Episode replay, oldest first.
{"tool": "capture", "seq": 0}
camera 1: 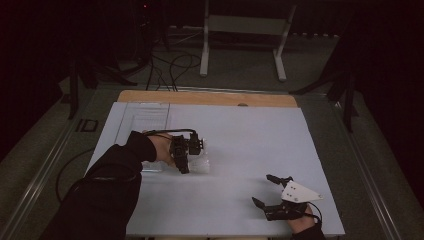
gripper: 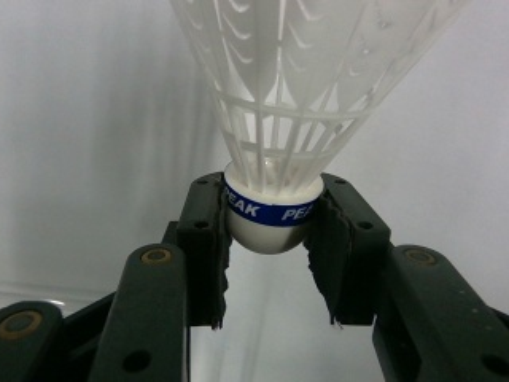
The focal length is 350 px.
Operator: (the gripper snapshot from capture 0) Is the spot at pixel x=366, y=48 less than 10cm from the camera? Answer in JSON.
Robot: {"estimate": true}
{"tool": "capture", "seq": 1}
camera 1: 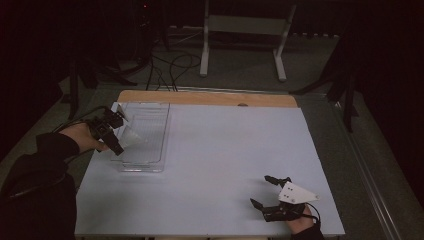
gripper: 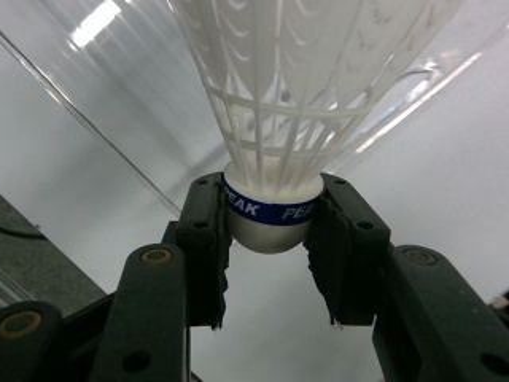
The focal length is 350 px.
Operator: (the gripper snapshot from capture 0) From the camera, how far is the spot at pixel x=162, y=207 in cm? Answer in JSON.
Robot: {"estimate_cm": 17}
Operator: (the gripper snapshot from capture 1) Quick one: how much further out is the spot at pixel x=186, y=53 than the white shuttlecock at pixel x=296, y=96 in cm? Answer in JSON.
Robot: {"estimate_cm": 12}
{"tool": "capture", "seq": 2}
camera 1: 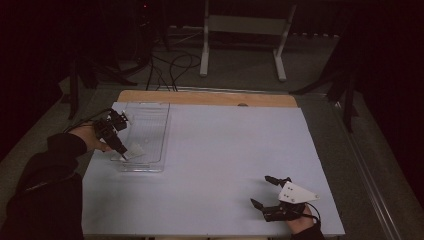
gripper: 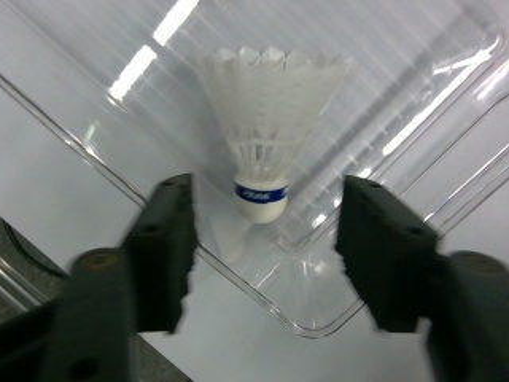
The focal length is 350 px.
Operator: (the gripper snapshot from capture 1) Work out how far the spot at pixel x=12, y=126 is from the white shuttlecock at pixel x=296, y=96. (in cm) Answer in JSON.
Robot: {"estimate_cm": 20}
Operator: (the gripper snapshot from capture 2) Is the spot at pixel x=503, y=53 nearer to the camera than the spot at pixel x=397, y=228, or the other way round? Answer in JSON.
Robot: {"estimate": "spot at pixel x=397, y=228"}
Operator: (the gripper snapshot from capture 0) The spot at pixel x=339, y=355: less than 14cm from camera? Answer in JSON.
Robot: {"estimate": false}
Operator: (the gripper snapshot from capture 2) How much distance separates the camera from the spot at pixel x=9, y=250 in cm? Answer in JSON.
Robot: {"estimate_cm": 79}
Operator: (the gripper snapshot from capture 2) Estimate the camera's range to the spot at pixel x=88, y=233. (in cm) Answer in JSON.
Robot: {"estimate_cm": 19}
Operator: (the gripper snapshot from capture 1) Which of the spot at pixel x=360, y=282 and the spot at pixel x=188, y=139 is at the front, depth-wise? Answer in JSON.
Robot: {"estimate": "spot at pixel x=360, y=282"}
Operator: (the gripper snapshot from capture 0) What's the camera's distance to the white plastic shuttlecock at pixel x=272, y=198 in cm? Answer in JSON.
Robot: {"estimate_cm": 9}
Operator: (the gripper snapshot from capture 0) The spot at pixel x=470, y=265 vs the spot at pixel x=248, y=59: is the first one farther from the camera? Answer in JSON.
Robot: {"estimate": true}
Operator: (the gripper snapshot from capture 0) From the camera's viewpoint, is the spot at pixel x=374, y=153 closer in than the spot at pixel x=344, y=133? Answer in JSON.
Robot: {"estimate": false}
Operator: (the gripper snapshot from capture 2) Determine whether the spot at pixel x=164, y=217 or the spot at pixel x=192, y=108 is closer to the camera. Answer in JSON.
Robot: {"estimate": "spot at pixel x=164, y=217"}
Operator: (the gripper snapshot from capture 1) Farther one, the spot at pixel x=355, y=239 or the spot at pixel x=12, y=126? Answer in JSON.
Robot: {"estimate": "spot at pixel x=12, y=126"}
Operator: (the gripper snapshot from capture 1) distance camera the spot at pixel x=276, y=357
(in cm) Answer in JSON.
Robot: {"estimate_cm": 26}
